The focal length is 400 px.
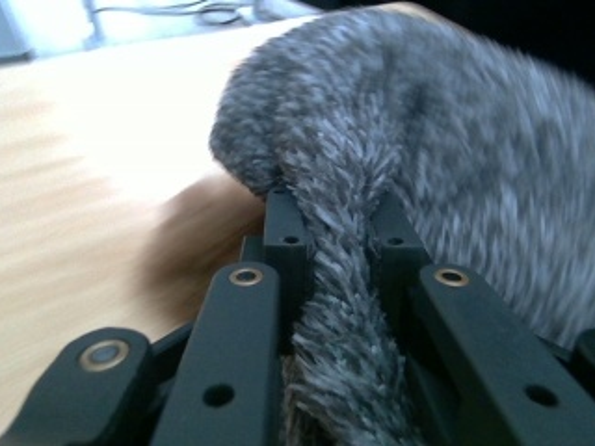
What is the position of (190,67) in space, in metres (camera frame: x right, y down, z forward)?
(-0.111, -0.161, 0.416)

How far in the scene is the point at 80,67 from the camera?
394mm

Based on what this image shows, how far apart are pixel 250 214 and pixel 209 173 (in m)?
0.053

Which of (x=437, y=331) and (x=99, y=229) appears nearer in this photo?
(x=437, y=331)

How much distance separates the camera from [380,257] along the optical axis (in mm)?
86

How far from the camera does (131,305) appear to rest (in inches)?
8.89

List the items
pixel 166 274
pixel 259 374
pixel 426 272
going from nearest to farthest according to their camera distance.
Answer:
1. pixel 259 374
2. pixel 426 272
3. pixel 166 274

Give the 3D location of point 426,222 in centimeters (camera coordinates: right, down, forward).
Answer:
(3.8, 0.0, 11.7)

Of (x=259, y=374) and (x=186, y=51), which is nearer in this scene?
(x=259, y=374)

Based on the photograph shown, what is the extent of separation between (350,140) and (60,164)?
273 mm

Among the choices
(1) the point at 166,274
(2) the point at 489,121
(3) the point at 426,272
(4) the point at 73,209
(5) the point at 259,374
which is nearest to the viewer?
(5) the point at 259,374

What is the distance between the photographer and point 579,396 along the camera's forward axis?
0.049 m

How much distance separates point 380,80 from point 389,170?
30mm

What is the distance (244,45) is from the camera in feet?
1.514

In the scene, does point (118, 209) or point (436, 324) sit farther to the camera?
point (118, 209)

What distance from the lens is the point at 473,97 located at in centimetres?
12.5

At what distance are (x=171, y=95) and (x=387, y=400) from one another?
36.4 centimetres

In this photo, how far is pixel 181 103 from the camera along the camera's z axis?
36.9 cm

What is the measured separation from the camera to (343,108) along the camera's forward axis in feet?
0.348

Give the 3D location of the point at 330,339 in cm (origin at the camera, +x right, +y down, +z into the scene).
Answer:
(0.6, 2.3, 8.0)

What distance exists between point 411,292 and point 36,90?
40.2 centimetres

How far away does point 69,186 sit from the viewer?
0.284 m
